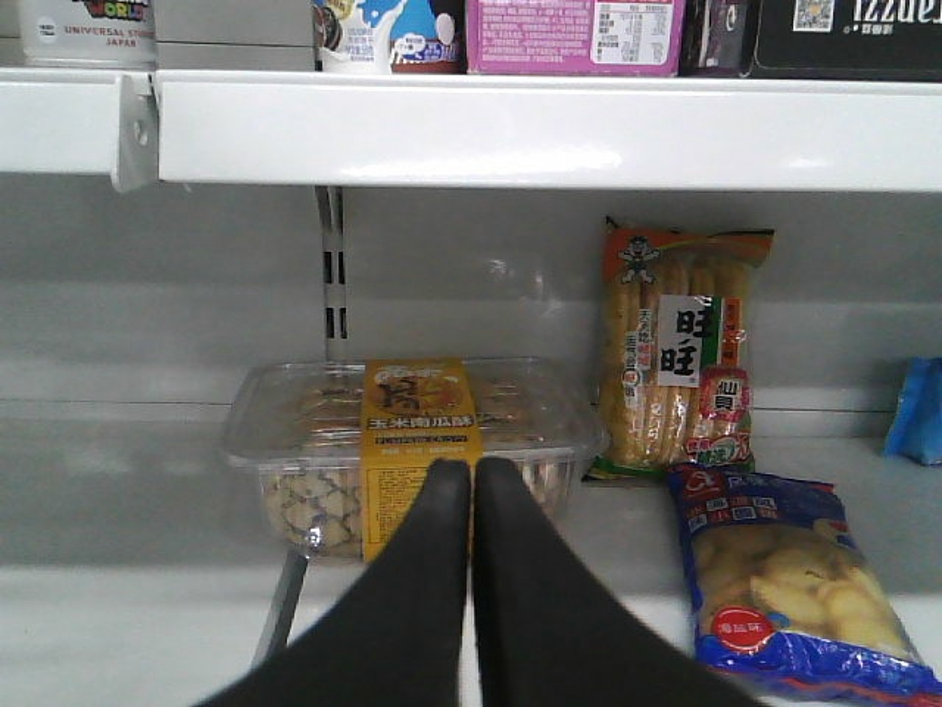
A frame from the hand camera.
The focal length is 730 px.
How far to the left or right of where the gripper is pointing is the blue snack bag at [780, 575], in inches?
Right: 7.0 inches.

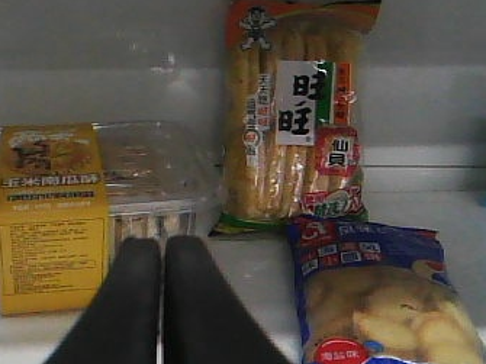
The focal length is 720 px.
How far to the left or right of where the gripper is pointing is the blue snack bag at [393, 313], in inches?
Right: 5.8 inches.

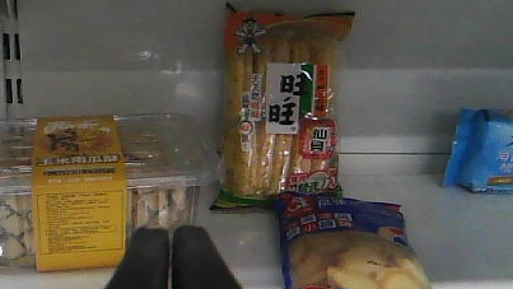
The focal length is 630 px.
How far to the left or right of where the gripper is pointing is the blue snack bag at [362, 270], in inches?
Right: 5.8 inches.

